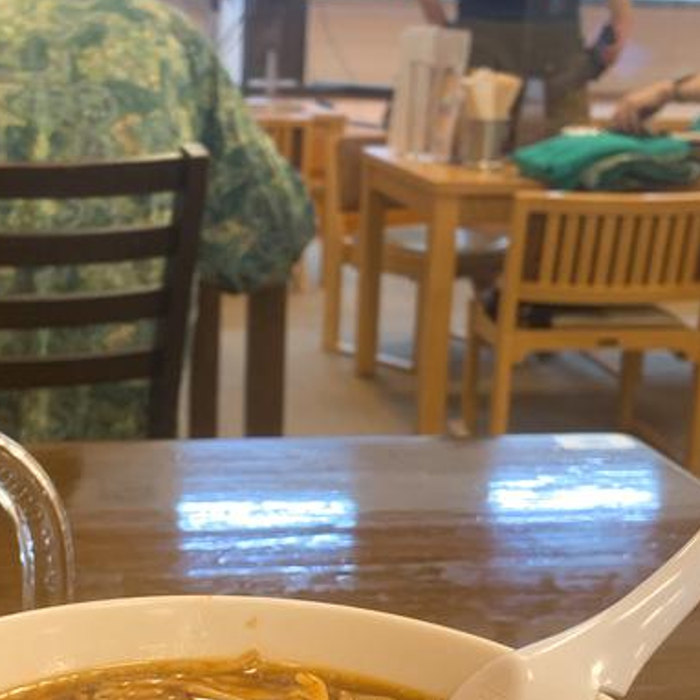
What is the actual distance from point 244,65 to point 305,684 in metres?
6.65

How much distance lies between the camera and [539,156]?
3.56 meters

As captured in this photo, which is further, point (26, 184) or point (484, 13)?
point (484, 13)

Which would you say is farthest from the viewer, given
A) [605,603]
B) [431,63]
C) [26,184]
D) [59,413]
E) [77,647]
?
[431,63]

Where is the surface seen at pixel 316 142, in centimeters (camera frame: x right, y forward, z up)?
(-14, 546, 81)

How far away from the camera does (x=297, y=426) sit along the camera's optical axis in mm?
3982

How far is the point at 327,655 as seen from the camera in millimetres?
565

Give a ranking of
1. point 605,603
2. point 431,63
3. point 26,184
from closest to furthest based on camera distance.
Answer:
point 605,603, point 26,184, point 431,63

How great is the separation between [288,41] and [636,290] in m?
3.74

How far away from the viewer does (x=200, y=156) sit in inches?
66.2

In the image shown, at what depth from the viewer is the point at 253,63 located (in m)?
6.85

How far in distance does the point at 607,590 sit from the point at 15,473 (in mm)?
384

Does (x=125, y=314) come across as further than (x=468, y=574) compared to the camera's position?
Yes

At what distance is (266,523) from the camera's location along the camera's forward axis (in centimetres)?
96

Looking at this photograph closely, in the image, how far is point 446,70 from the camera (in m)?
3.86

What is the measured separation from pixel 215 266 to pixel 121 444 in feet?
3.38

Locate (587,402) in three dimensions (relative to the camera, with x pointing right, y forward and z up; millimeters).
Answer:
(741, 4439, -168)

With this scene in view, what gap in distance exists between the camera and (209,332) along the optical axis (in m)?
2.28

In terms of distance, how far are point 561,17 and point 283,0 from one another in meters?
2.58

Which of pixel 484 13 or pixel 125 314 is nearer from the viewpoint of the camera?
pixel 125 314

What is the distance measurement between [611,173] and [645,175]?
0.11 metres

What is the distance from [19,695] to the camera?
53 centimetres

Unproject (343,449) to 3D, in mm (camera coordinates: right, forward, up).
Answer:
(-6, 1159, -84)
